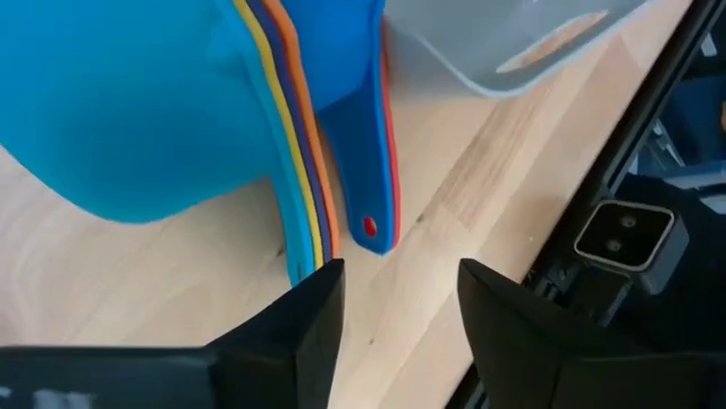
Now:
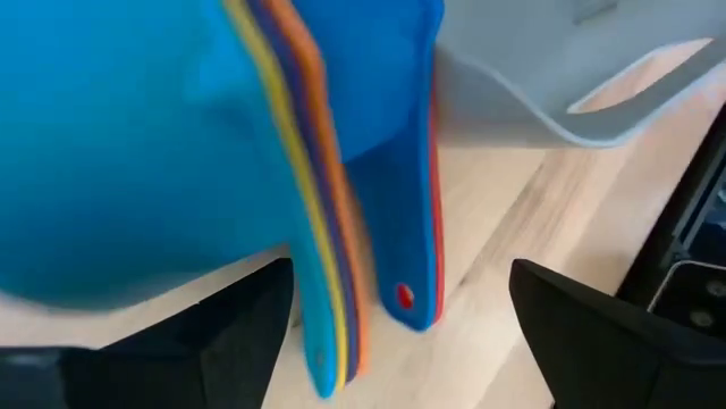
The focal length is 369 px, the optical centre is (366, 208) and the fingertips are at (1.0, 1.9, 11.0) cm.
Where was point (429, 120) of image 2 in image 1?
[381, 78]
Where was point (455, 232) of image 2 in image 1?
[414, 175]
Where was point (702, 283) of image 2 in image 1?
[619, 218]
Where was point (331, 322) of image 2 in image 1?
[310, 243]
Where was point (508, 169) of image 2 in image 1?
[460, 121]
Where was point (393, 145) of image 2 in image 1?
[352, 98]
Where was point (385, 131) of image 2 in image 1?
[345, 87]
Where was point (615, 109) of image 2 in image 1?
[535, 62]
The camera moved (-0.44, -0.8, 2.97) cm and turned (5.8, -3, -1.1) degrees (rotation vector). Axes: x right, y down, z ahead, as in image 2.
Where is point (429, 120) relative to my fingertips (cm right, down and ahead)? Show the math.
Same point in image 1: (381, 78)
Lens distortion: small
With the camera's turn undone = (381, 78) rotated by (-5.8, 3, 1.1) degrees = (402, 119)
Disparity in x = 402 - 429 = -27 px
Pixels from centre = 402 - 366 = 36 px
Depth = (focal length * move right - pixels from centre * move ahead) / disparity = (369 * (-0.44) - 36 * 2.97) / (-27) = (-162.36 - 106.92) / (-27) = -269.28 / (-27) = 10.0 cm
Right of the camera = (x - centre x) * depth / focal length = (429 - 366) * 10.0 / 369 = 1.7 cm
Down from the camera = (y - centre y) * depth / focal length = (120 - 208) * 10.0 / 369 = -2.4 cm
From the fingertips = (right, down, depth) - fingertips = (1.7, -2.4, 10.0) - (1.0, 1.9, 11.0) = (0.7, -4.3, -1.0) cm
Would closing now pinch that exact spot? no
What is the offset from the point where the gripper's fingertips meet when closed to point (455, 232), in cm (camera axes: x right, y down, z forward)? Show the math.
Same point in image 1: (414, 175)
Lens distortion: small
With the camera's turn undone = (414, 175) rotated by (-5.8, 3, 1.1) degrees = (434, 213)
Disparity in x = 434 - 455 = -21 px
Pixels from centre = 434 - 366 = 68 px
Depth = (focal length * move right - pixels from centre * move ahead) / disparity = (369 * (-0.44) - 68 * 2.97) / (-21) = (-162.36 - 201.96) / (-21) = -364.32 / (-21) = 17.3 cm
Right of the camera = (x - centre x) * depth / focal length = (455 - 366) * 17.3 / 369 = 4.2 cm
Down from the camera = (y - centre y) * depth / focal length = (232 - 208) * 17.3 / 369 = 1.1 cm
From the fingertips = (right, down, depth) - fingertips = (4.2, 1.1, 17.3) - (1.0, 1.9, 11.0) = (3.2, -0.8, 6.3) cm
Would closing now pinch that exact spot? no
